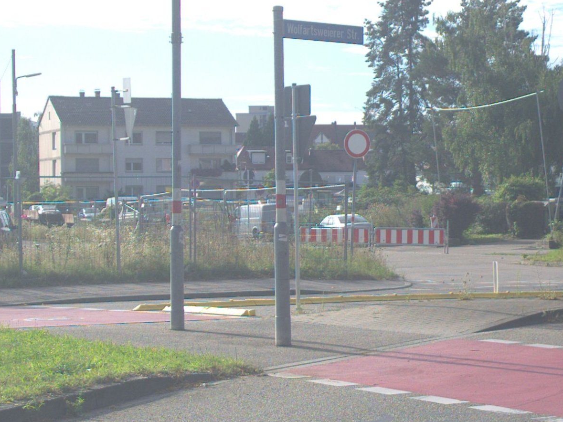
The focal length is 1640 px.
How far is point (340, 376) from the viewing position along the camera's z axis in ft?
47.5

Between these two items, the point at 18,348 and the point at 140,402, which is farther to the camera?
the point at 18,348

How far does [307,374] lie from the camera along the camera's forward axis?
14808 mm

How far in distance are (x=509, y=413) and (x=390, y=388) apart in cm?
166

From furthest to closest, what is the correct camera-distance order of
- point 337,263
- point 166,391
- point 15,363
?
point 337,263 > point 15,363 > point 166,391

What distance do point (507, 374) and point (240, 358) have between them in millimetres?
2730

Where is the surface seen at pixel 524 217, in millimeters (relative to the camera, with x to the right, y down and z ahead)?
(10341, 294, 69564)

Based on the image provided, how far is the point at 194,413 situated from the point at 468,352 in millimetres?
5657

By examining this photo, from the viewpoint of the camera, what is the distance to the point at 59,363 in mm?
13998

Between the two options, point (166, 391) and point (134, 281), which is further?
point (134, 281)

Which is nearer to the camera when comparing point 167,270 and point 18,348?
point 18,348

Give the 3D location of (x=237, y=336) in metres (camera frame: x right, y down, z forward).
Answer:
(-0.50, 1.43, 18.69)

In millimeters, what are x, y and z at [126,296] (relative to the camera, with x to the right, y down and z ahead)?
(-2576, 1412, 27179)

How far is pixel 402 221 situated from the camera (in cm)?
7503

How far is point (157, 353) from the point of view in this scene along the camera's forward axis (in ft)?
51.0

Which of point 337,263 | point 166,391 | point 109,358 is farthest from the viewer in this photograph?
point 337,263

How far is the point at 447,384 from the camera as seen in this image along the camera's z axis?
14.0 m

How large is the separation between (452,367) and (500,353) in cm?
165

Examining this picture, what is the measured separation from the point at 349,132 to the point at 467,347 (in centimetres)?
1703

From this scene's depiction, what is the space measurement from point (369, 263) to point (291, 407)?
68.1ft

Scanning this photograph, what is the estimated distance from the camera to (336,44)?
17.9 metres

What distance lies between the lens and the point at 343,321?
20903mm

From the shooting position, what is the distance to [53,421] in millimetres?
11342
